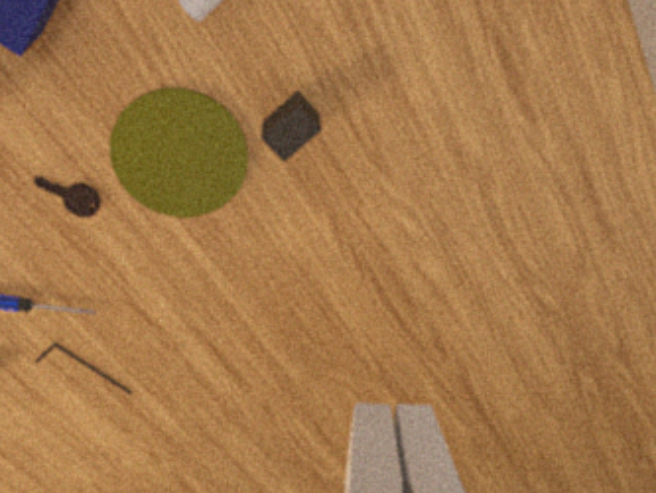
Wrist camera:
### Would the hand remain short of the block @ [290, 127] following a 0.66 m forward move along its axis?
no

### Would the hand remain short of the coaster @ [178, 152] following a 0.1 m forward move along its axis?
yes

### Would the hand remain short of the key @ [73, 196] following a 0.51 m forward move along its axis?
no

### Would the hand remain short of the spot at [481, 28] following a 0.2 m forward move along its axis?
yes

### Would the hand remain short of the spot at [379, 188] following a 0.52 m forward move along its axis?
no

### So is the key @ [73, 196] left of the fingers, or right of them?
I'd say left.

